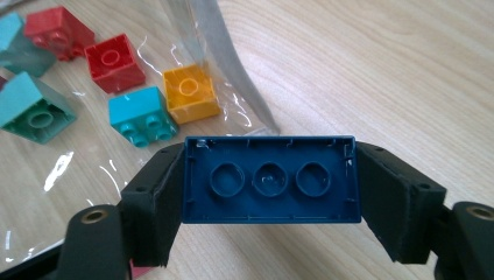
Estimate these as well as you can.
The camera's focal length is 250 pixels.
Viewing this photo the right way up, on which side of the dark blue plastic building brick at column 262, row 180 does the teal plastic brick at column 141, row 120 appear: left or right? Answer in JSON.
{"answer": "left"}
If the image is covered over from the bottom upward, is the dark blue plastic building brick at column 262, row 180 hidden before the teal plastic brick at column 141, row 120? Answer in JSON.
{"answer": "yes"}
If we keep only the pixel columns to the left of the teal plastic brick at column 141, row 120's center, is the dark blue plastic building brick at column 262, row 180's center kept? Answer in JSON.
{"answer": "no"}
Reading the photo as a north-up map, which of the teal plastic brick at column 141, row 120 or the dark blue plastic building brick at column 262, row 180 would you reach first when walking in from its northern edge? Answer in JSON.
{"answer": "the teal plastic brick"}
